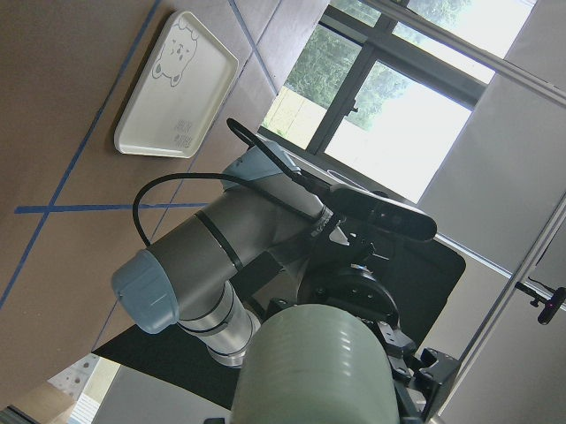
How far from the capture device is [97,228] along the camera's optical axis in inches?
26.64

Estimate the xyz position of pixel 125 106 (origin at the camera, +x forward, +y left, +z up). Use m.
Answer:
(0.565, 0.218, 0.149)

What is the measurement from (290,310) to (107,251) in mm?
655

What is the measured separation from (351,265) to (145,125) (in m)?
0.419

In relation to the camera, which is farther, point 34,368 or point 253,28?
point 253,28

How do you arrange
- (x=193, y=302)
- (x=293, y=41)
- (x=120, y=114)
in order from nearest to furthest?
(x=193, y=302)
(x=120, y=114)
(x=293, y=41)

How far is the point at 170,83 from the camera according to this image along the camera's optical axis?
641mm

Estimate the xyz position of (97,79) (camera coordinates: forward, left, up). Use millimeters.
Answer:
(484, 219, 160)

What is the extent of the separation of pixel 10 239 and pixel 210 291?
0.858 feet

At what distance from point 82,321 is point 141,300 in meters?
0.516

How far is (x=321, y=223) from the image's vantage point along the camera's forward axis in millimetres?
442

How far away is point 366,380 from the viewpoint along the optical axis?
175mm

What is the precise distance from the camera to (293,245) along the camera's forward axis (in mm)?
452

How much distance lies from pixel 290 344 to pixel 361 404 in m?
0.035

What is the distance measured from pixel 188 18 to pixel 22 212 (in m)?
0.343

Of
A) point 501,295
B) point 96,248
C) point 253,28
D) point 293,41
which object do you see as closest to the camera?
point 96,248

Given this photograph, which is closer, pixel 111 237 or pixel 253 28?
pixel 111 237

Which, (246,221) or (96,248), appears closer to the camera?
(246,221)

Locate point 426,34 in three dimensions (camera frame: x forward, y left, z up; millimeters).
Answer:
(1234, -430, 543)

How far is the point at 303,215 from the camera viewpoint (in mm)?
440

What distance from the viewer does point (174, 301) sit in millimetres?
402

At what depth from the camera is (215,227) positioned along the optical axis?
426 mm

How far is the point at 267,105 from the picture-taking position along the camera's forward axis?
4.156 feet
